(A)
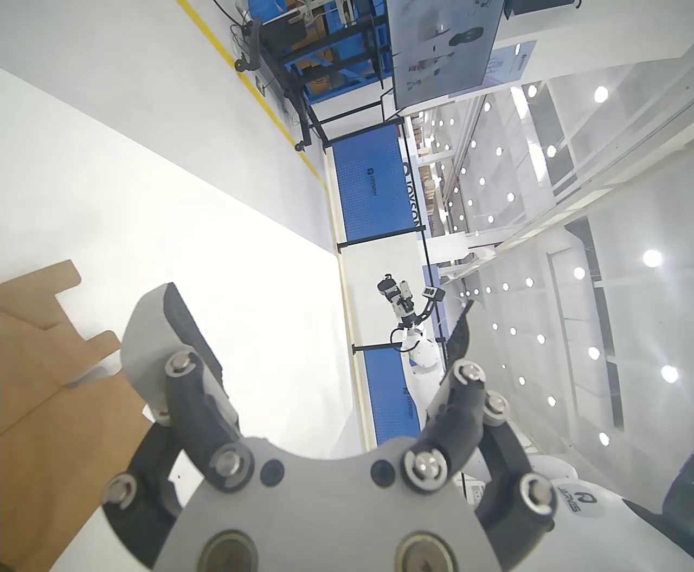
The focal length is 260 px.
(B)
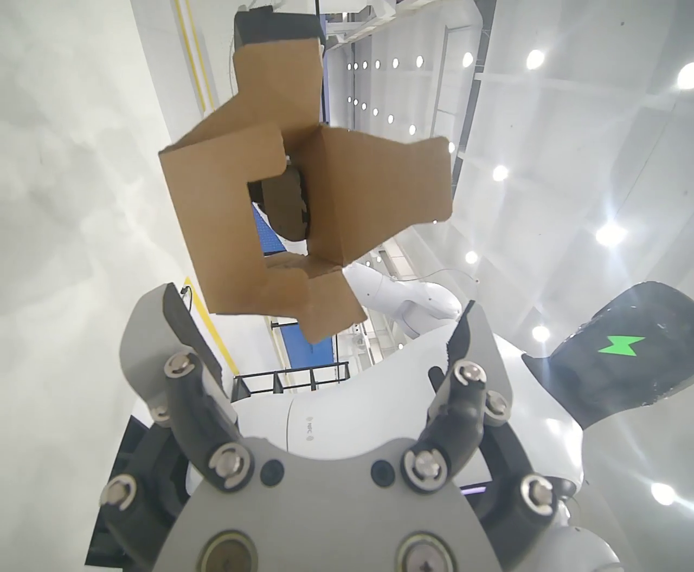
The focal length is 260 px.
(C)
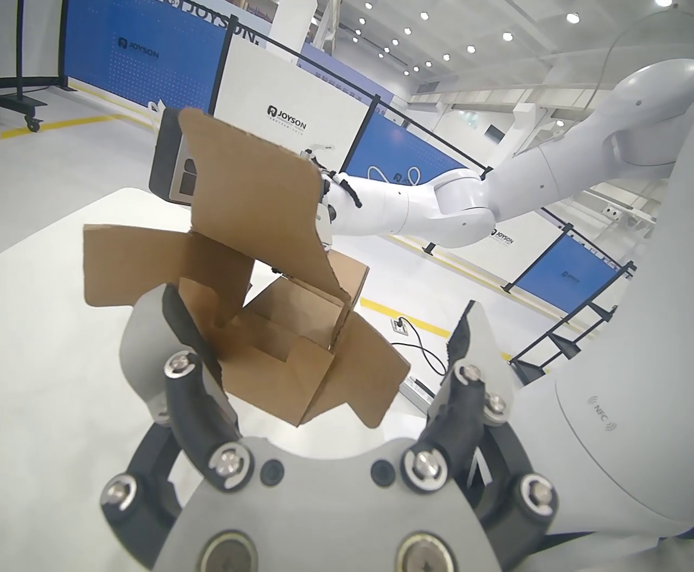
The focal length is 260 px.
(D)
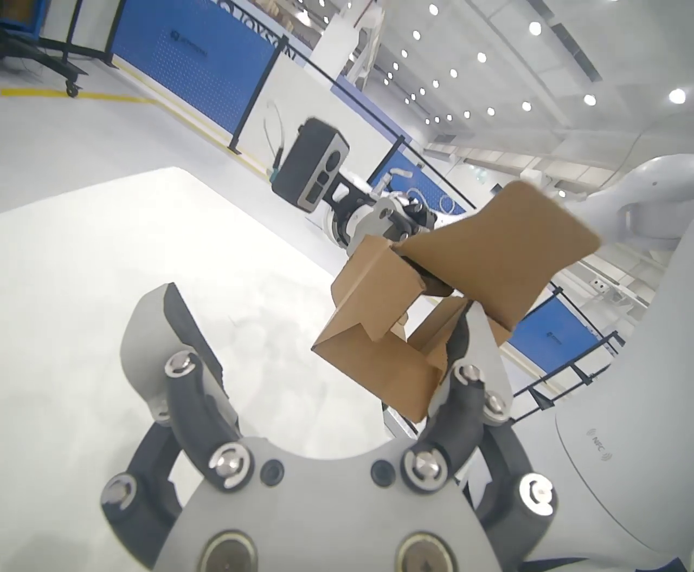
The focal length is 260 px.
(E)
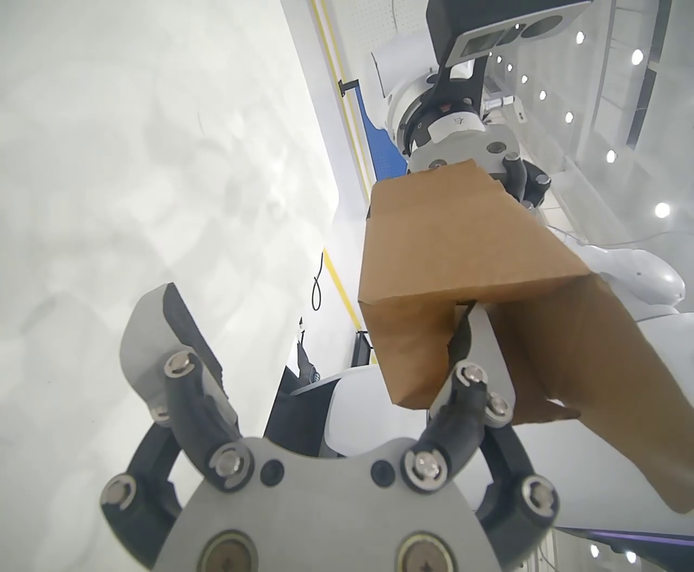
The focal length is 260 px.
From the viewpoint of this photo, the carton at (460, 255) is 100 millimetres away.
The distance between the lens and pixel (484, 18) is 98 millimetres.
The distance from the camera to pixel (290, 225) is 434 millimetres.
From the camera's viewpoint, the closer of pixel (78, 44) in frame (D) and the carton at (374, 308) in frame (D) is the carton at (374, 308) in frame (D).
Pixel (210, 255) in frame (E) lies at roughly 270 millimetres from the camera.
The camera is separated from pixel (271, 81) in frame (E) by 385 millimetres.
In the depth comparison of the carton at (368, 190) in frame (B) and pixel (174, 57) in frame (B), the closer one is the carton at (368, 190) in frame (B).
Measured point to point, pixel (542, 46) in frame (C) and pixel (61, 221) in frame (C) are 6387 millimetres apart.
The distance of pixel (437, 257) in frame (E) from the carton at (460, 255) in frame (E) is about 8 millimetres.
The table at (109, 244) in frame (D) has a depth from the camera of 334 millimetres.
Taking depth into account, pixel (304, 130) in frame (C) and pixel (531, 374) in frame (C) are 3045 millimetres apart.
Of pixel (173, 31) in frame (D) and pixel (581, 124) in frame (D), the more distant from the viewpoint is pixel (581, 124) in frame (D).
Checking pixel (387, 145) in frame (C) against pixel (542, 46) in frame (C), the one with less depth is pixel (387, 145) in frame (C).
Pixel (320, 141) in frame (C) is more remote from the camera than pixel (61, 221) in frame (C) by 2271 millimetres.
